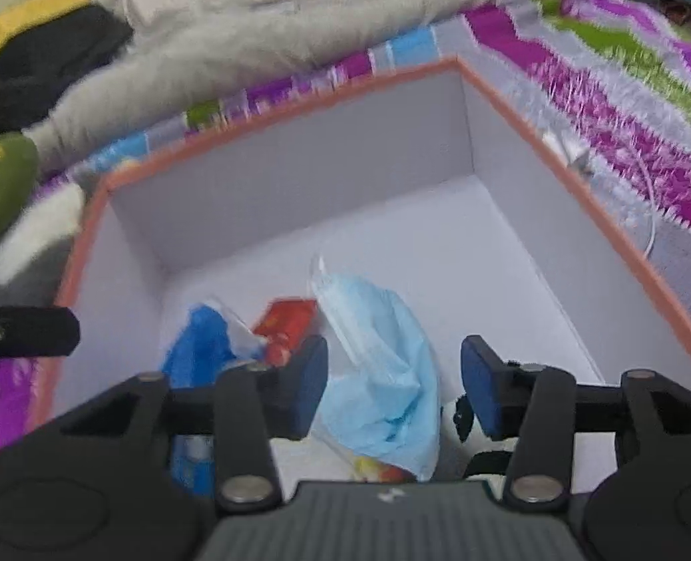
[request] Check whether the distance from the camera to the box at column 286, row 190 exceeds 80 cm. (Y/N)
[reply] N
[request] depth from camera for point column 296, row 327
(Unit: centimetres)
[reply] It's roughly 34.4 cm from the lens.
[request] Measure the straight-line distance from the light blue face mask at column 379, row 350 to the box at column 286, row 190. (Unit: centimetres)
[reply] 18.9 cm or so.
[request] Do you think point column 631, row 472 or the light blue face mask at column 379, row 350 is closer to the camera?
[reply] The closer one is point column 631, row 472.
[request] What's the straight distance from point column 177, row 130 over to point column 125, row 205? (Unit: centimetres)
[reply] 24.5 cm
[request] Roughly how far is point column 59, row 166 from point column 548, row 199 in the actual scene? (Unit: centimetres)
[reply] About 60.5 cm apart.
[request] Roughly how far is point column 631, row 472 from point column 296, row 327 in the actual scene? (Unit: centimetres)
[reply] That's roughly 29.7 cm.
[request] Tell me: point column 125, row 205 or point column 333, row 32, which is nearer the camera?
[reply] Point column 125, row 205 is nearer the lens.
